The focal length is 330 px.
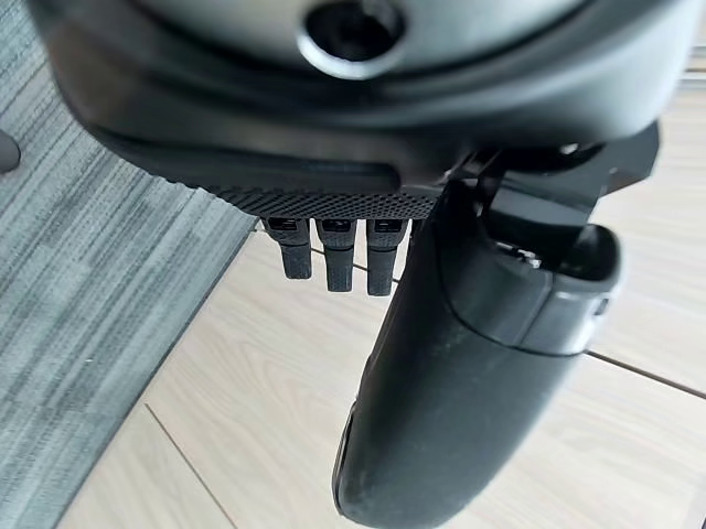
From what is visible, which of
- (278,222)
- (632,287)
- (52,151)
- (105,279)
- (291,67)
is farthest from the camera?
(105,279)

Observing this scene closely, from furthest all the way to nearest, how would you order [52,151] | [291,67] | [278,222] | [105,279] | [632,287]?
1. [105,279]
2. [52,151]
3. [632,287]
4. [278,222]
5. [291,67]

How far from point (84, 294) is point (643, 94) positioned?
773mm

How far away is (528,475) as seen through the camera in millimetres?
341

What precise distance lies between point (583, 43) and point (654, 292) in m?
0.421

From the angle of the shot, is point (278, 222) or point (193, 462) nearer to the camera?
point (278, 222)

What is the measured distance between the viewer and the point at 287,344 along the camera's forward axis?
0.564 meters

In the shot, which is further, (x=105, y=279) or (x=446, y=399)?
(x=105, y=279)

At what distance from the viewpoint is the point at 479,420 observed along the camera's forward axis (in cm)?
6.6

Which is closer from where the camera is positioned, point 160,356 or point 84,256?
point 84,256

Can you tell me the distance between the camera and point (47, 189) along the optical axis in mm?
508

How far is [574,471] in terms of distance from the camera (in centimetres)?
32.6

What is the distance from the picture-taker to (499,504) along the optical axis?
0.343m

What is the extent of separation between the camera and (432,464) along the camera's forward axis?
0.073 metres

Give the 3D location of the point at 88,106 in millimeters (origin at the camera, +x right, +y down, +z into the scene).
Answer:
(-43, -27, 51)

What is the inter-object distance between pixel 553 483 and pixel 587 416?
7.5 cm

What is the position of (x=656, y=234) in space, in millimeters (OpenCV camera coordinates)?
(326, -49, 374)

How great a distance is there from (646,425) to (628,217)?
0.759 ft

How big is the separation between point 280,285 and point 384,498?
22.80 inches

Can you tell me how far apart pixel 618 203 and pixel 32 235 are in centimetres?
83.5

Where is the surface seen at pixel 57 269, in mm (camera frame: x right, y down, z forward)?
(-518, -14, 553)

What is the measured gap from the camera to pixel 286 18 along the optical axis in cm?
4.0

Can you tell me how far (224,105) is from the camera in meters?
0.049
